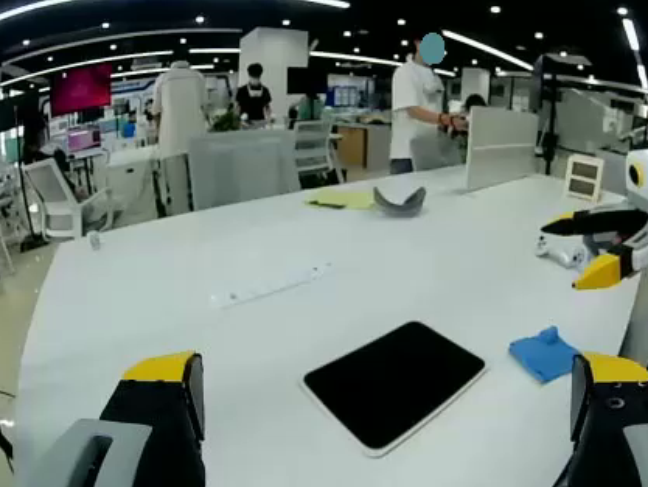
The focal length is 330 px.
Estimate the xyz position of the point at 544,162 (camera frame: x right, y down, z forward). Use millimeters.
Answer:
(1668, -599, 2048)

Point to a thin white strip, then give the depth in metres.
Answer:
[271, 287], 0.680 metres

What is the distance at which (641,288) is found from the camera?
0.52 metres

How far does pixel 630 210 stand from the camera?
0.24 m

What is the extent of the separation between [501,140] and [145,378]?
161.2cm

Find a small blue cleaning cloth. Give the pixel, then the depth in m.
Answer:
(544,353), 0.411 m

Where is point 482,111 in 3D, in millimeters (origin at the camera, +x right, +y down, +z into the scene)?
(648, -548, 1176)

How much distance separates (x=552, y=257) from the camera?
71.4 centimetres

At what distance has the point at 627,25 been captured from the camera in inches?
86.57

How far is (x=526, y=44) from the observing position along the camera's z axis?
14.025 ft

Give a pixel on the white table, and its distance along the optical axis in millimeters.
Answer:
[330, 252], 821 millimeters

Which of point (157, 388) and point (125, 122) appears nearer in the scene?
point (157, 388)

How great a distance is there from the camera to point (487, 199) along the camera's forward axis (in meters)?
1.20

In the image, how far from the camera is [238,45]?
583.9 centimetres

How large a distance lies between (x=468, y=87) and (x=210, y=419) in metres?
6.17

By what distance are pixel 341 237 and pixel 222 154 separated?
0.62 m

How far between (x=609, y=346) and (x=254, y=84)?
4.51 m

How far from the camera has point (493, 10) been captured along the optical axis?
3.46 meters

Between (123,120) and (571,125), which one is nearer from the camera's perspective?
(571,125)

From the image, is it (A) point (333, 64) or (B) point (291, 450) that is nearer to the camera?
(B) point (291, 450)

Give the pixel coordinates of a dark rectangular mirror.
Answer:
(395,383)
